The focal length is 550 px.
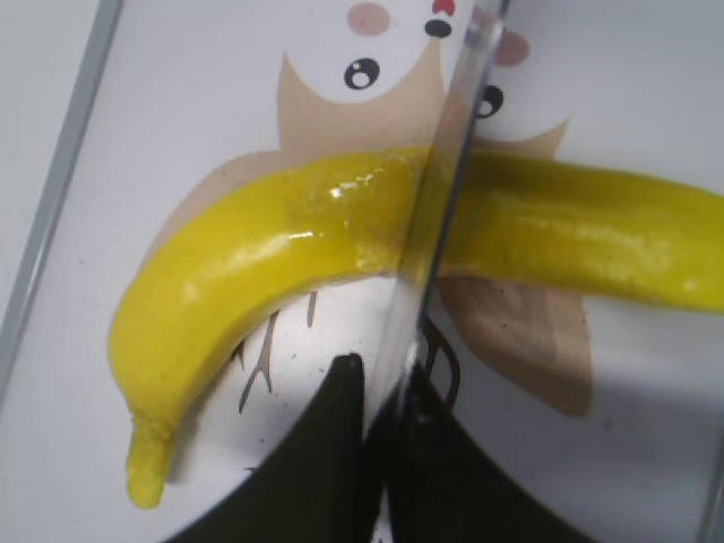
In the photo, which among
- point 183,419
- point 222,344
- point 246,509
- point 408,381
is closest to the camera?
point 246,509

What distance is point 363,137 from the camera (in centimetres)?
14.7

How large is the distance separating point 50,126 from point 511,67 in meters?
0.125

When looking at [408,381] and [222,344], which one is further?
[222,344]

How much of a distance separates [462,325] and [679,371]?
0.053m

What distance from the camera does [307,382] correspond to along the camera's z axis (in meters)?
0.144

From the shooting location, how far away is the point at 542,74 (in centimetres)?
14.2

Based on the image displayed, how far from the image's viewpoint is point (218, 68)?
15.3cm

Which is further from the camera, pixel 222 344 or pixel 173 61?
pixel 173 61

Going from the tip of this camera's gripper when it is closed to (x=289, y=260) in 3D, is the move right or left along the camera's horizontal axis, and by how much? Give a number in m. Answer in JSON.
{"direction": "left", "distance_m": 0.019}

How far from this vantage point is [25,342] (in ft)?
0.507

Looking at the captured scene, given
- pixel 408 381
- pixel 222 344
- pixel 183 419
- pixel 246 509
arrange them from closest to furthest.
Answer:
pixel 246 509, pixel 408 381, pixel 222 344, pixel 183 419

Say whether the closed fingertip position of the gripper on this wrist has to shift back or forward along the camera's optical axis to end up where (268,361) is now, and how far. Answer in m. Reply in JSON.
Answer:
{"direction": "forward", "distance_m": 0.026}

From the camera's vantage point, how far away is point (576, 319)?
0.138 m

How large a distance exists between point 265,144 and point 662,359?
11.4 centimetres

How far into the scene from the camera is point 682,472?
135 millimetres

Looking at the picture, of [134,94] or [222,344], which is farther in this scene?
[134,94]

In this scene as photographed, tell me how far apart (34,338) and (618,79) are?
169 mm

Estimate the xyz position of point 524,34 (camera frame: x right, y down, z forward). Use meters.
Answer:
(0.040, -0.056, 0.142)

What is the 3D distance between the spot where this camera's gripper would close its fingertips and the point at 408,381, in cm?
1.9

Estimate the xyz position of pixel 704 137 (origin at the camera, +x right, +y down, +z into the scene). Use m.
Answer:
(0.083, -0.029, 0.137)

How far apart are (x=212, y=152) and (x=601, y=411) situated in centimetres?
12.1

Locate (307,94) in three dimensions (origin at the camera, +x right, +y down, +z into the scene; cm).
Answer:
(-1.6, -4.3, 15.0)

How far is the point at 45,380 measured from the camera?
0.154 meters

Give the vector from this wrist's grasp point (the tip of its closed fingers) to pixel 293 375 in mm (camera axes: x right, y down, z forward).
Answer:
(-21, -1, 25)

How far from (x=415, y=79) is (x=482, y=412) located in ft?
0.287

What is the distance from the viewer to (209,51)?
15.3 cm
